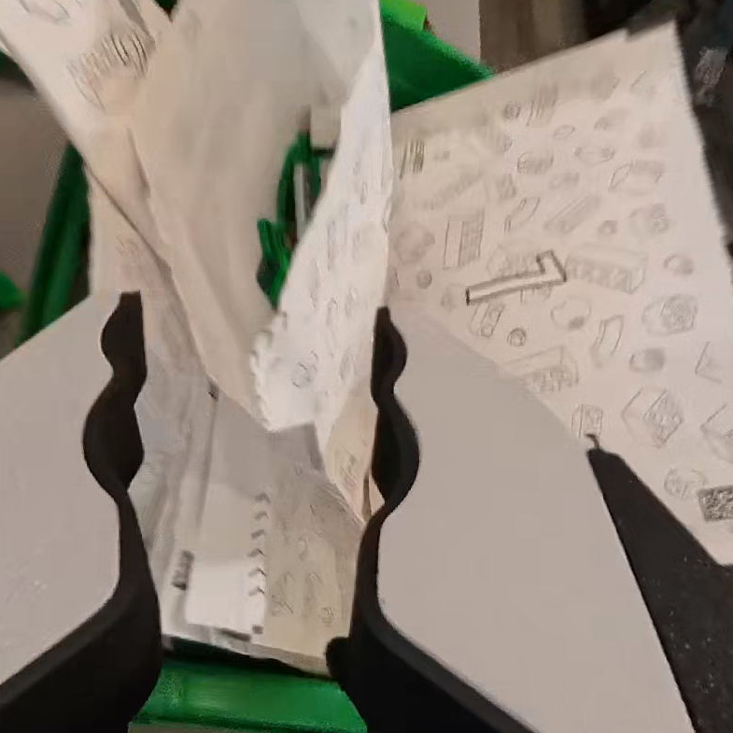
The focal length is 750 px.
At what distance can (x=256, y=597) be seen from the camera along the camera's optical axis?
0.743 ft

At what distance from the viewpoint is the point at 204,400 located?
0.219 metres

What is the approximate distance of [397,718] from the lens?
0.243 feet

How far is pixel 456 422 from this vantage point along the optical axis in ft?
0.327

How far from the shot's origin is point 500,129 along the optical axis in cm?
34.6

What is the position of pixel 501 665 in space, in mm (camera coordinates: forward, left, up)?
(70, -11, -27)

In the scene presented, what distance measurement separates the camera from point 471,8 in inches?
25.54

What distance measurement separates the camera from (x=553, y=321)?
290 millimetres

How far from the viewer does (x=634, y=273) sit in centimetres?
28.6

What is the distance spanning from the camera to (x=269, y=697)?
249 mm
